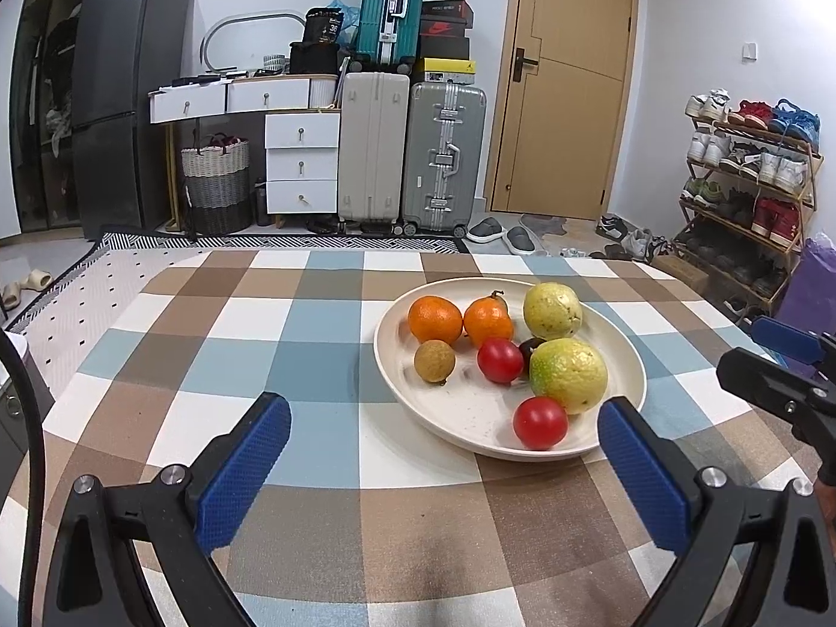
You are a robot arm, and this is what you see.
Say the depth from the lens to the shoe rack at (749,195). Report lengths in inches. 53.2 inches.
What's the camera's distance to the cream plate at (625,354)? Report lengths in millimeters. Roughly 309 millimeters.
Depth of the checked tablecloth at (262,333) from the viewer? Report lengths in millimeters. Its depth is about 319 millimeters.
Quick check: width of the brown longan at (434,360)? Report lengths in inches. Probably around 1.3 inches.
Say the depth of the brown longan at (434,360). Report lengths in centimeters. 27.9 centimeters or so.
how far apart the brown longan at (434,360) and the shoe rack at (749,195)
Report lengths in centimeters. I'd say 196.6 centimeters.
